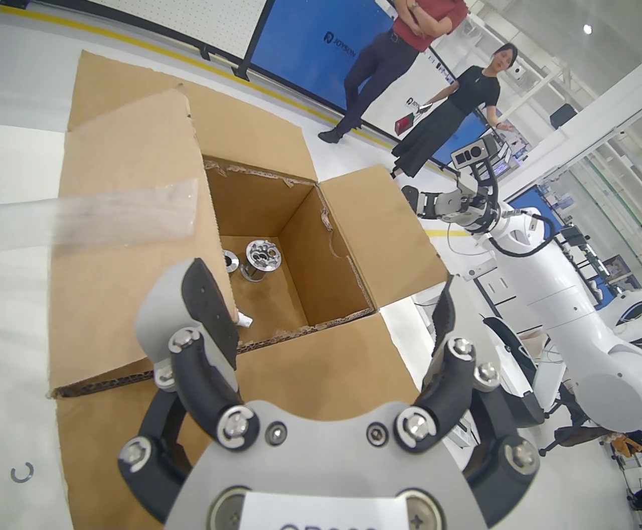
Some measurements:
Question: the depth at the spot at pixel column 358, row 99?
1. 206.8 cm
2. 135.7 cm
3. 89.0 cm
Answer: 1

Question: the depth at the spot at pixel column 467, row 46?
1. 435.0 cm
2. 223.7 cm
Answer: 1

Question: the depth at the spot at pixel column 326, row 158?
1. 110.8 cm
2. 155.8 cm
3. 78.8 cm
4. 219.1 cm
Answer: 4

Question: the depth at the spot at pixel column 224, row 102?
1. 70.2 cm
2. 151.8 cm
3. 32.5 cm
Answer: 3

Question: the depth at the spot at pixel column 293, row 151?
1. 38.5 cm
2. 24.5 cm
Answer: 1

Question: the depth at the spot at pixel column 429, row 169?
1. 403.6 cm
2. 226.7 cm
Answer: 1

